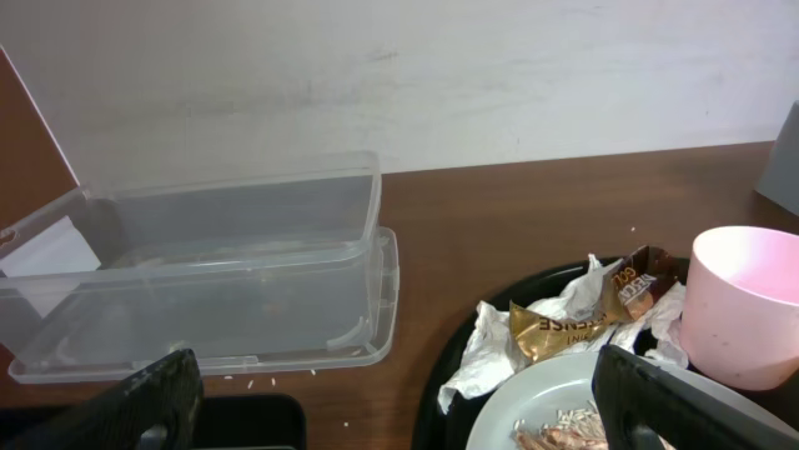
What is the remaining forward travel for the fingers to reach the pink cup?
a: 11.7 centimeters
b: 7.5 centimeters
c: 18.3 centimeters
a
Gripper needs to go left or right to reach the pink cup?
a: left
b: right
b
